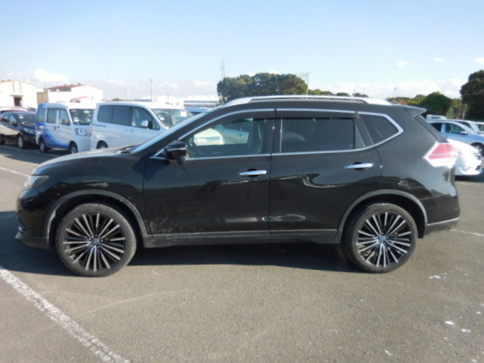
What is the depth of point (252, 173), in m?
3.132
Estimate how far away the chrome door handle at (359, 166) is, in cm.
326.1
